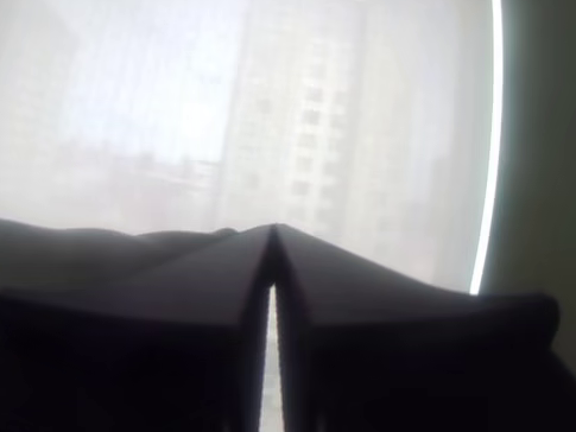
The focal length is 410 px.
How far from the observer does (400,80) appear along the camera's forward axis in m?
0.808

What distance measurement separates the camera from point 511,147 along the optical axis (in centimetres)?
82.5

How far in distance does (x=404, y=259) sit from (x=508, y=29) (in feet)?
1.942

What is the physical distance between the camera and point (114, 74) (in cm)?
75.2

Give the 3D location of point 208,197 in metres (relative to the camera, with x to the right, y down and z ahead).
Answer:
(-0.158, -0.035, 0.806)

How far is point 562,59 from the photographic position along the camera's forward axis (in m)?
0.743

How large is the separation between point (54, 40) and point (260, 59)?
46.8 cm

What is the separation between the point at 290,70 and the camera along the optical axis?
0.785 meters

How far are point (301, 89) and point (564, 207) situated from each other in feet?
2.190

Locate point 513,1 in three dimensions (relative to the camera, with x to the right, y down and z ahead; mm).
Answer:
(555, -483, 772)

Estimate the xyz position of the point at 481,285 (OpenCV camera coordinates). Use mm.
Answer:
(454, 183, 888)

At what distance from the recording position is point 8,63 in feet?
2.370

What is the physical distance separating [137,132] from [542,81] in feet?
2.971

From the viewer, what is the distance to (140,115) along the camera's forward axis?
770 mm

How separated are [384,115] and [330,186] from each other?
18.6cm

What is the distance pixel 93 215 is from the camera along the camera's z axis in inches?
31.12

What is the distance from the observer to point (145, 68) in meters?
0.757

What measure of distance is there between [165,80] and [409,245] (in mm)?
617
